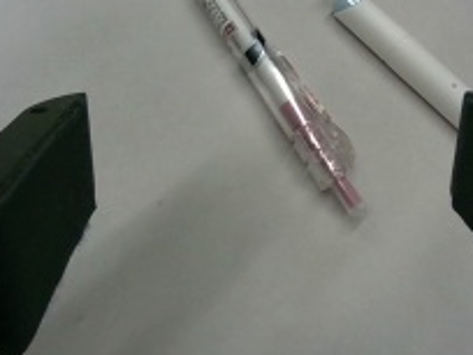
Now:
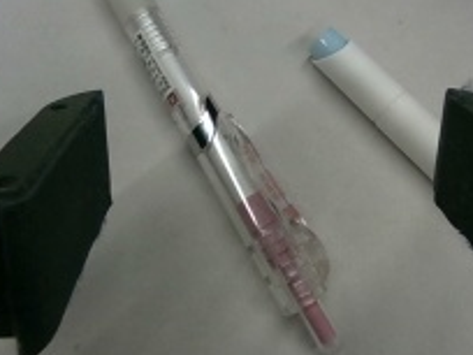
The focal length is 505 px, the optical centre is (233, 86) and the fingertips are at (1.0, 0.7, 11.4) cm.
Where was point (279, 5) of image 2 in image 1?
out of view
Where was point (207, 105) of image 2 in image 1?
[256, 35]
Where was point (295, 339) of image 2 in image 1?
[329, 209]
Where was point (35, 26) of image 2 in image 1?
out of view
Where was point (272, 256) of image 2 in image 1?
[311, 141]
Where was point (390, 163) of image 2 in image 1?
[398, 91]
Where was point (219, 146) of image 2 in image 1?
[267, 61]
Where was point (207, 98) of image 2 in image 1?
[256, 30]
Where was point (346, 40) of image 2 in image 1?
out of view
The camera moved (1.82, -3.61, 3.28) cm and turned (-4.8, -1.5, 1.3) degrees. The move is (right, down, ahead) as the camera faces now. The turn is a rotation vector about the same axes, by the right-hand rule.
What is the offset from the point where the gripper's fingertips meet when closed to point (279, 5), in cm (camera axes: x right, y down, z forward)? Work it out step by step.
Same point in image 1: out of view, so can't triangulate
Depth by eye: about 16.2 cm
Right of the camera = (x - centre x) * depth / focal length = (279 - 233) * 16.2 / 505 = 1.5 cm
Down from the camera = (y - centre y) * depth / focal length = (5 - 86) * 16.2 / 505 = -2.6 cm
Offset = (right, down, depth) - fingertips = (1.5, -2.6, 16.2) - (1.0, 0.7, 11.4) = (0.5, -3.3, 4.8) cm
Would the fingertips close on that exact spot? no
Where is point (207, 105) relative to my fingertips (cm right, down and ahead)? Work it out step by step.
Same point in image 1: (256, 35)
Lens distortion: small
Without the rotation = (256, 35) rotated by (4.8, 1.5, -1.3) degrees = (268, -9)
Disparity in y = -9 - 105 = -114 px
Pixels from centre = -9 - 86 = -95 px
Depth = (focal length * move down - pixels from centre * move ahead) / disparity = (505 * (-3.61) - (-95) * 3.28) / (-114) = (-1823.05 - (-311.6)) / (-114) = -1511.45 / (-114) = 13.3 cm
Right of the camera = (x - centre x) * depth / focal length = (207 - 233) * 13.3 / 505 = -0.7 cm
Down from the camera = (y - centre y) * depth / focal length = (105 - 86) * 13.3 / 505 = 0.5 cm
Offset = (right, down, depth) - fingertips = (-0.7, 0.5, 13.3) - (1.0, 0.7, 11.4) = (-1.7, -0.2, 1.9) cm
Would the fingertips close on that exact spot? no
